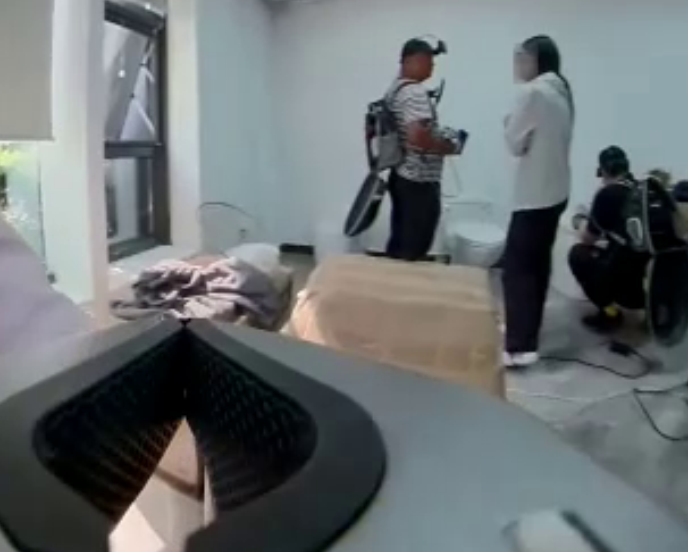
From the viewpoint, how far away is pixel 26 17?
64.6cm

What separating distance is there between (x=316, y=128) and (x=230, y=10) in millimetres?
1337

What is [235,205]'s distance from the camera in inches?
92.96

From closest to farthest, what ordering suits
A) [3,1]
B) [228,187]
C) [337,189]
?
[3,1], [228,187], [337,189]

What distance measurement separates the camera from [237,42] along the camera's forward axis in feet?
6.69

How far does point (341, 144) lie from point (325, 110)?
34.3cm

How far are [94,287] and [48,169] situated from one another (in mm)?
569

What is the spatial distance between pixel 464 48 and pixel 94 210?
3.00 m

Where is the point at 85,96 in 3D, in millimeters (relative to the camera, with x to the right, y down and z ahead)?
(-939, -641, 911)

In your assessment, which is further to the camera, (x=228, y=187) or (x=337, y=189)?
(x=337, y=189)

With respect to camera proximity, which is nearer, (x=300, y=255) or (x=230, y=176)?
(x=230, y=176)

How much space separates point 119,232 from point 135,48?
1.18 m

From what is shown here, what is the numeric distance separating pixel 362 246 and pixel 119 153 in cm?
207.9

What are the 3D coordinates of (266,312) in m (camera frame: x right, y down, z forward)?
(-0.238, 0.121, 1.134)

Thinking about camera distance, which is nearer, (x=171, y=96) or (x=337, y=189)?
(x=171, y=96)

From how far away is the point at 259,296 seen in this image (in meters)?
1.14

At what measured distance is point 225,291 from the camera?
1.08 m

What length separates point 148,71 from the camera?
5.222 ft

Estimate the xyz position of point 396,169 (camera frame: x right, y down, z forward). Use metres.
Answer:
(0.328, -0.603, 2.076)

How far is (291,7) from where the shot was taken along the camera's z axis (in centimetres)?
263.5

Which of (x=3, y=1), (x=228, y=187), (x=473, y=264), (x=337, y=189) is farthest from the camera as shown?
(x=337, y=189)

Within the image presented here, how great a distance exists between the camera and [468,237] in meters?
2.53

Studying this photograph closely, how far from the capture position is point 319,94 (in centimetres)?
289.4
